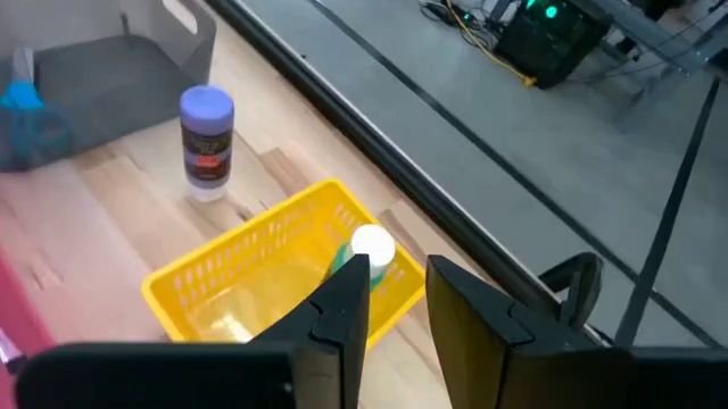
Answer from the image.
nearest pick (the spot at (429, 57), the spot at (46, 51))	the spot at (46, 51)
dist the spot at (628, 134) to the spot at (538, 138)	0.9 m
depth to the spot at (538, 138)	2.2 m
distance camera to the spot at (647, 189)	2.3 m
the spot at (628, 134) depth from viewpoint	2.6 m
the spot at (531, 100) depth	2.4 m
